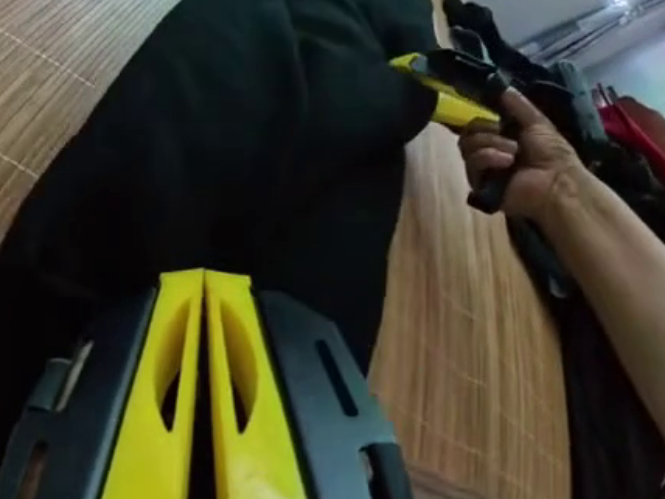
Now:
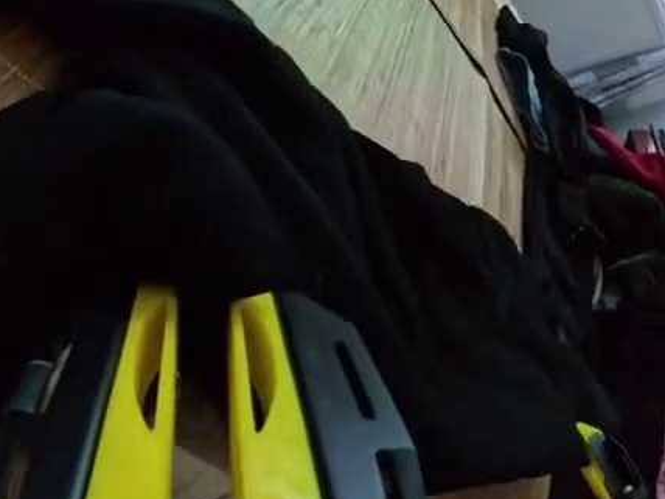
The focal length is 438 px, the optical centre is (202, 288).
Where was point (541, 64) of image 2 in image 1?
[492, 38]
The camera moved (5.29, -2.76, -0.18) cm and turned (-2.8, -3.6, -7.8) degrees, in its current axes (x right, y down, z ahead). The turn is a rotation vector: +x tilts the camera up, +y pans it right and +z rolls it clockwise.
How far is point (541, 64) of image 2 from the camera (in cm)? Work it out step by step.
Match in image 1: (492, 38)
Lens distortion: too large to triangulate
Depth ≈ 80.7 cm
